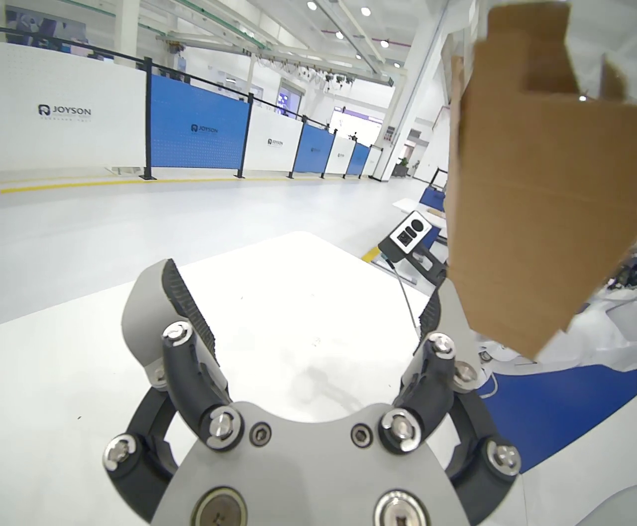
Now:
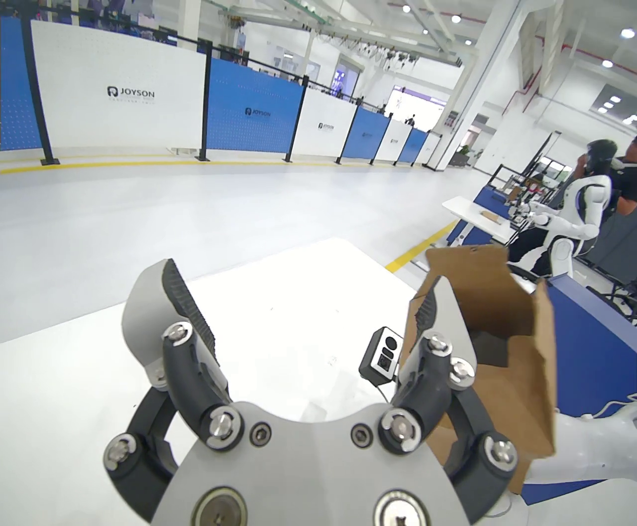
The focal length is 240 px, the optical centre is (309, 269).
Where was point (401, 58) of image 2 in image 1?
[338, 79]
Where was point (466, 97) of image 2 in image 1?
[399, 114]
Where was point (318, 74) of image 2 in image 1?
[262, 97]
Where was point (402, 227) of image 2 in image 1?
[358, 232]
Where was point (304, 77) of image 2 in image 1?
[249, 95]
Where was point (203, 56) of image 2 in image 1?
[142, 72]
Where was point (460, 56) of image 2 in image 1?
[391, 76]
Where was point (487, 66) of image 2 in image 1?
[415, 84]
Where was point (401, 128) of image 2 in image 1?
[346, 143]
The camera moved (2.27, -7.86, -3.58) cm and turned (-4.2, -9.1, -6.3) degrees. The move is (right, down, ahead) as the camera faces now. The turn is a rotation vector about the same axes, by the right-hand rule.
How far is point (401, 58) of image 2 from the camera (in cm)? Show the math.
Same point in image 1: (338, 79)
Lens distortion: too large to triangulate
Estimated depth ≈ 531.4 cm
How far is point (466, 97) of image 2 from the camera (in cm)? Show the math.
Same point in image 1: (399, 114)
Lens distortion: too large to triangulate
Estimated depth ≈ 483.0 cm
